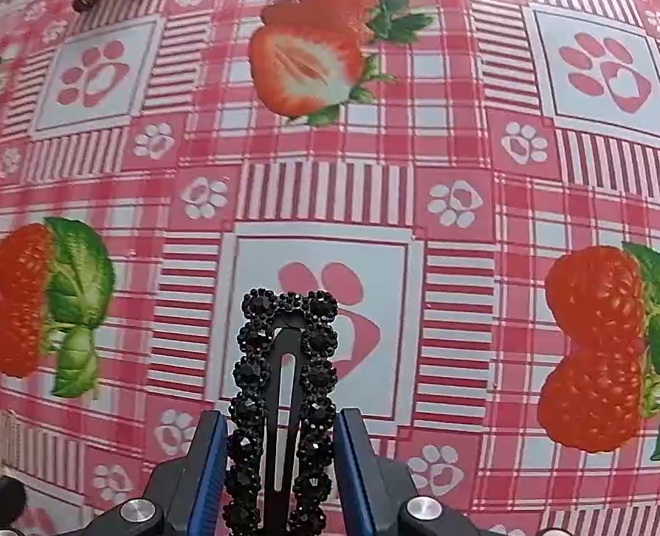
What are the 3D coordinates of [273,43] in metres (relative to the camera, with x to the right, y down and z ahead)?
(-0.023, -0.105, 0.192)

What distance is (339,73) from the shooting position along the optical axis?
183mm

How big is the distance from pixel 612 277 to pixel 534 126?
0.220ft

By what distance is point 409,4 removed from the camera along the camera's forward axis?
0.615ft

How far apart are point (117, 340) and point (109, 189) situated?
0.070 m

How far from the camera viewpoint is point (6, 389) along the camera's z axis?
17.6cm

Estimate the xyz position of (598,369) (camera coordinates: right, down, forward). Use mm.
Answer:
(102, 35, 146)

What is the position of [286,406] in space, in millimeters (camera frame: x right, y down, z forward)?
(-12, 39, 124)

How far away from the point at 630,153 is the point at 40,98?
30.1 cm

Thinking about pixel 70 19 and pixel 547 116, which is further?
pixel 70 19

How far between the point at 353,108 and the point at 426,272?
2.88 inches

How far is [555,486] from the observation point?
139mm

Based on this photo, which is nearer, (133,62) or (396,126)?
(396,126)

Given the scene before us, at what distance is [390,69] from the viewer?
18.1 centimetres

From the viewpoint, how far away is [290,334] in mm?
128

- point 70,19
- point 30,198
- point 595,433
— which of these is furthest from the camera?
point 70,19

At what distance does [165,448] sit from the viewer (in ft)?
0.527

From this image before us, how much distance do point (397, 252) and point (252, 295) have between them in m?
0.059

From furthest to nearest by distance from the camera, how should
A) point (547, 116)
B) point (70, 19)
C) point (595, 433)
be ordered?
point (70, 19), point (547, 116), point (595, 433)

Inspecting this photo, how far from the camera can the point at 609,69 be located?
169mm

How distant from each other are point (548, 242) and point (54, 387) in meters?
0.216

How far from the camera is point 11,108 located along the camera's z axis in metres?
0.214

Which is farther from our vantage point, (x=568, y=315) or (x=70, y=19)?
(x=70, y=19)
